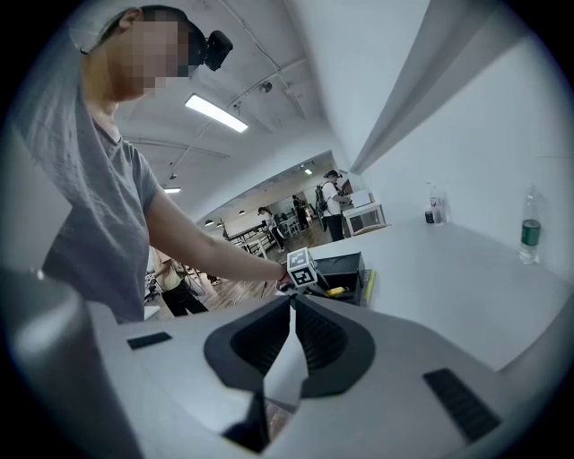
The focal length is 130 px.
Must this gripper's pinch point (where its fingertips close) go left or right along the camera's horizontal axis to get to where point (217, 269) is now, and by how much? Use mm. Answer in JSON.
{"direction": "left", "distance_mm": 180}

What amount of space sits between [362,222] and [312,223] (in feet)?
8.687

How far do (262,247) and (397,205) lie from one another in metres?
3.149

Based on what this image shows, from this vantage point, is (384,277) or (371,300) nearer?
(371,300)

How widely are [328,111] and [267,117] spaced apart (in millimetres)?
1405

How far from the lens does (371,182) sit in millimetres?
1906

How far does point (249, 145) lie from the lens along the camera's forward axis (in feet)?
10.963

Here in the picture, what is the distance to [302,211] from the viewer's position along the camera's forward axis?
5235mm

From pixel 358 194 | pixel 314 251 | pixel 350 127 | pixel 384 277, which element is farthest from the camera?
pixel 358 194

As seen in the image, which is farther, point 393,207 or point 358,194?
point 358,194

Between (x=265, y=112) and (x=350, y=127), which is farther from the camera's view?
(x=265, y=112)

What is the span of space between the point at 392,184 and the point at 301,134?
260.7cm

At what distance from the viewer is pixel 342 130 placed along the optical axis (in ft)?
5.578

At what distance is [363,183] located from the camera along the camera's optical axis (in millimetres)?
2467

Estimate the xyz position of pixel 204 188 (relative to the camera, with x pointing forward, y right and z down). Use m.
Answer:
(4.208, -3.097, -1.452)

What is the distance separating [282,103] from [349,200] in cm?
248.2

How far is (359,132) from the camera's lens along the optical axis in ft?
3.524

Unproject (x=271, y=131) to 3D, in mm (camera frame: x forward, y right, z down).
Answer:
(2962, -510, -2483)

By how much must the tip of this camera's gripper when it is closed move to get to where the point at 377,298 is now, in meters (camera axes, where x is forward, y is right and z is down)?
(0.259, 0.282, 0.170)

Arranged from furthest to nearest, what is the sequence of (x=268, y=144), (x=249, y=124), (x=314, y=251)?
(x=268, y=144) → (x=249, y=124) → (x=314, y=251)

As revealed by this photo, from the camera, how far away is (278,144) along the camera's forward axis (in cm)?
310.9

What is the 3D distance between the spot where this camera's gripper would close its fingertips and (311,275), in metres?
0.274

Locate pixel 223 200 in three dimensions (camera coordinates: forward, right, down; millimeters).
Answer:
(4051, -2183, -945)

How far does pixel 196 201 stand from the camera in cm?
448.9

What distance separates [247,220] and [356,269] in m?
5.132

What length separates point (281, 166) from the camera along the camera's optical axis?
3234mm

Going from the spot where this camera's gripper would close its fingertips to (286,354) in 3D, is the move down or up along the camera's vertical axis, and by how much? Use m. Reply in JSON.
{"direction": "down", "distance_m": 0.298}
